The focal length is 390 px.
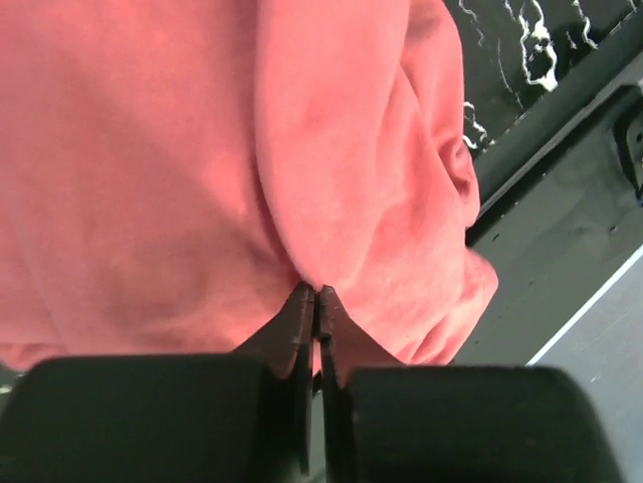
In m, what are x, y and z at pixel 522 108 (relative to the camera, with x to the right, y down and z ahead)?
(0.118, -0.081, 0.229)

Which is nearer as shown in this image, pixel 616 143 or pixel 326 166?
pixel 326 166

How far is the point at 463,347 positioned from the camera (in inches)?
10.31

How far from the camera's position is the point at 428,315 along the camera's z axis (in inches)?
7.34

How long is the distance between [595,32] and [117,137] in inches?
10.65

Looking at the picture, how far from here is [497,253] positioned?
25.2 centimetres

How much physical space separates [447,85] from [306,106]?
79mm

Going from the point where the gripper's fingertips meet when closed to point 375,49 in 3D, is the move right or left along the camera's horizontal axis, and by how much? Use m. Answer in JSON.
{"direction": "right", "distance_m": 0.021}

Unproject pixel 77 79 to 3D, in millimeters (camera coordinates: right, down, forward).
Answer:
(-86, -58, 136)

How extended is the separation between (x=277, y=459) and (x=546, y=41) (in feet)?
0.849

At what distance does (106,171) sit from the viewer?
144 mm

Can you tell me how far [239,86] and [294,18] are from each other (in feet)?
0.102

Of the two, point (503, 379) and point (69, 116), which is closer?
point (503, 379)

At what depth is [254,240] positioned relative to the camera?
0.152m

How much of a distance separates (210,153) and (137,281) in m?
0.056

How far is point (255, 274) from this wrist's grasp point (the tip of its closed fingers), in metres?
0.026

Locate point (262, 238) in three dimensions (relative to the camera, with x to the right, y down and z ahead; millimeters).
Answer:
(-23, -2, 152)

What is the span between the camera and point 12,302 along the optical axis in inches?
5.77

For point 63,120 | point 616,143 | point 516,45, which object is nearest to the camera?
point 63,120

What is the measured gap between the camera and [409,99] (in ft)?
0.530

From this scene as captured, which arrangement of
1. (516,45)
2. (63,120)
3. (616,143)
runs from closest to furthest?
1. (63,120)
2. (516,45)
3. (616,143)

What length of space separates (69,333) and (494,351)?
0.839ft

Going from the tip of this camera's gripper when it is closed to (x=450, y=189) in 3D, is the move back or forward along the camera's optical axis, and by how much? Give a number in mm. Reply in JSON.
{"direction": "forward", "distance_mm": 23}

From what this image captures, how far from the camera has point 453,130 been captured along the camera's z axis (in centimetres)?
18.6

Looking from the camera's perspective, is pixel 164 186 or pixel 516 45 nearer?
pixel 164 186

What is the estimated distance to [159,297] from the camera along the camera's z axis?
149 mm

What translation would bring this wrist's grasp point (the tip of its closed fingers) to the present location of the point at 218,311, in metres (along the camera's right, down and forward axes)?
(-0.039, 0.007, 0.004)
